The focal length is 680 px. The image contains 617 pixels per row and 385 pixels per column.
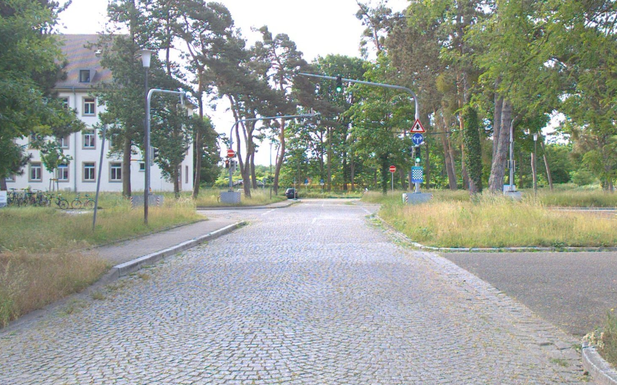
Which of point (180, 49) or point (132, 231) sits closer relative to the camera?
point (132, 231)

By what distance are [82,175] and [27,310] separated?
2829 inches

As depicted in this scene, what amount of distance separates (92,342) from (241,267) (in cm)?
597

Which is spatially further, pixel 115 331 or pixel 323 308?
pixel 323 308

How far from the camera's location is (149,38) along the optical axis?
51.4 m

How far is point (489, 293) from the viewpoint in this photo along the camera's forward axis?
1019 centimetres

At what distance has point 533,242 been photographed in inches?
661

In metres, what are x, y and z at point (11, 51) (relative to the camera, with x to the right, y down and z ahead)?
(-4.46, -2.03, 10.46)

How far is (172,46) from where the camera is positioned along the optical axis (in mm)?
50579

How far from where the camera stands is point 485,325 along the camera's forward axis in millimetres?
7679

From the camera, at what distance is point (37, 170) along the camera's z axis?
255 ft

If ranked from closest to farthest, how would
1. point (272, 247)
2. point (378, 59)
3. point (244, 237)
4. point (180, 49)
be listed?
point (272, 247) → point (244, 237) → point (180, 49) → point (378, 59)

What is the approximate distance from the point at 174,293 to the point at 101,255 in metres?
5.02

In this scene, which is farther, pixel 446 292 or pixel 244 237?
pixel 244 237

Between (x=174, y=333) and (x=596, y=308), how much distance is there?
5249 mm

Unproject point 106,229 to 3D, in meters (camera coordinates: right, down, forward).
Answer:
(-5.30, 0.94, 18.21)

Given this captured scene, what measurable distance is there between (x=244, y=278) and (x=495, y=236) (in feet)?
27.2

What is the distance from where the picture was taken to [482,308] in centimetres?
887

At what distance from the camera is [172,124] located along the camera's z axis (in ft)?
166

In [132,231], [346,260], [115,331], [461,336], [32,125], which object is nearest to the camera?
[461,336]

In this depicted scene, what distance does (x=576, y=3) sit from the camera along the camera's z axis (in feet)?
21.8

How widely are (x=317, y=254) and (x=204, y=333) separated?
811cm

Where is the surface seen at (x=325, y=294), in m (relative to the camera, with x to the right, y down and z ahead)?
(0.23, 1.37, 9.57)
